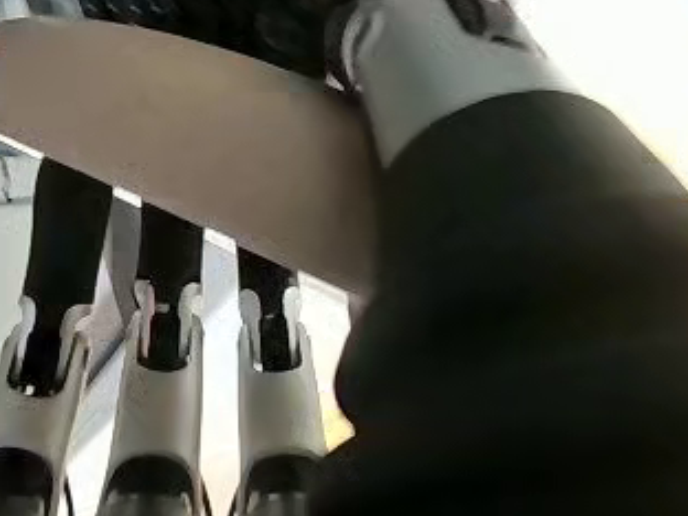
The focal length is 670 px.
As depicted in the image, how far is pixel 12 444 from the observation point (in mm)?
89

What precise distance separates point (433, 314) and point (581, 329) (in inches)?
0.41

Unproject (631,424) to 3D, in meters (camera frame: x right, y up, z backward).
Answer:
(0.019, -0.011, -0.052)

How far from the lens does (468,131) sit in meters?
0.069

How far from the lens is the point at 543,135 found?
65mm

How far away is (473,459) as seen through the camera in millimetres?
54

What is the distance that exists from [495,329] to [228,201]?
44mm

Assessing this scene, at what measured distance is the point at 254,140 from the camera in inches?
3.66

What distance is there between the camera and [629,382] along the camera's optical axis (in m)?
0.053

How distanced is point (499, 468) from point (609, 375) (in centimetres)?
1.0

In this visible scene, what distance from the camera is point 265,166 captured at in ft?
0.300

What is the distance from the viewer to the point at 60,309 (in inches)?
4.02

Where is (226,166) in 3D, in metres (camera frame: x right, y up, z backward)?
(-0.016, 0.013, -0.091)

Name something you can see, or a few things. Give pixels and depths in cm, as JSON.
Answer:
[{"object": "plate", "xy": [153, 133], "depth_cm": 9.3}]
